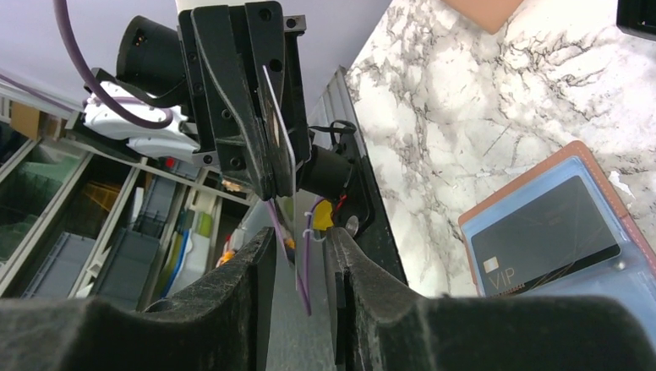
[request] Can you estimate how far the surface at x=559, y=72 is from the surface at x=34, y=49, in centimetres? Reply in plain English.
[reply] The Euclidean distance from the surface at x=34, y=49 to the surface at x=559, y=72 measures 79.2 centimetres.
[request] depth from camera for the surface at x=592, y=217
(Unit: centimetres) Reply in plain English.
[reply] The estimated depth of the surface at x=592, y=217 from the camera is 20.6 centimetres.
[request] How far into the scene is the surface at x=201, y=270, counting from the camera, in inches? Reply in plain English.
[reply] Seen from the camera, the surface at x=201, y=270 lies at a depth of 86.2 inches.
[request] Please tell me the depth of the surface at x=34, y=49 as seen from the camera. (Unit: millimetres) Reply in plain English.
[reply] From the lens, the surface at x=34, y=49 is about 628 millimetres away.
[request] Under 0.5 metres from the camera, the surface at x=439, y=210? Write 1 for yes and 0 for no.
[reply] 1
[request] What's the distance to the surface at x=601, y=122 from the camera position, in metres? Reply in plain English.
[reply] The surface at x=601, y=122 sits 0.229 metres from the camera.
